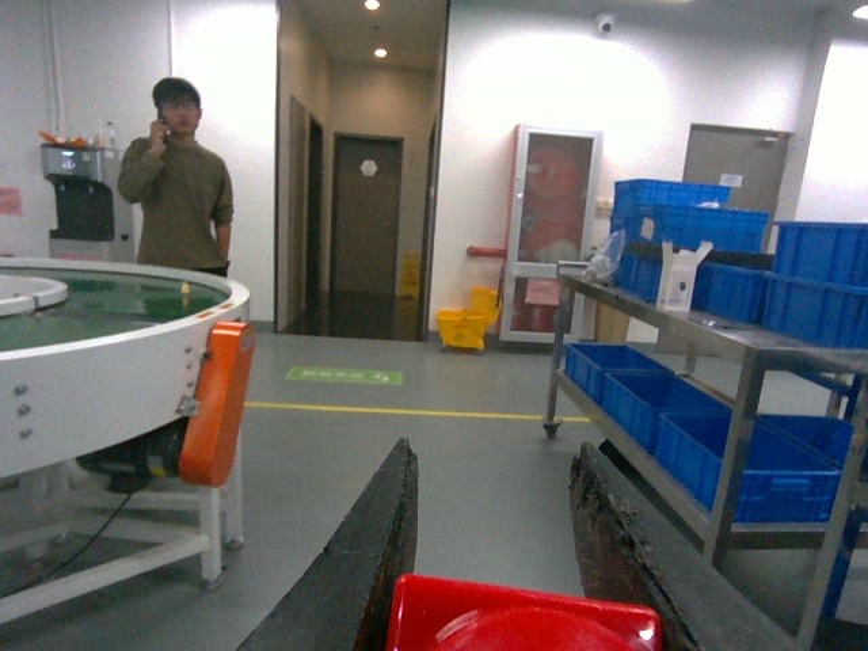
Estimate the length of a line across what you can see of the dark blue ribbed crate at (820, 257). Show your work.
Actual size ≈ 16.4 cm
Edge pixels: (820, 280), (821, 223)
Size in the image = √((821 − 820)² + (280 − 223)²) = 57 px
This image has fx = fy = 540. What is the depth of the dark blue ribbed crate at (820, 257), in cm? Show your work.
Depth = focal length × actual size / size in the image = 540 × 16.4 / 57 = 155.4 cm
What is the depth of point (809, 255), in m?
1.565
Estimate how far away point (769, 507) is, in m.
1.493
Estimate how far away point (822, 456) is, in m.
1.587
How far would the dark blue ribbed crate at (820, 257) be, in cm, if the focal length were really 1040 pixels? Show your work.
Depth = focal length × actual size / size in the image = 1040 × 16.4 / 57 = 299.2 cm
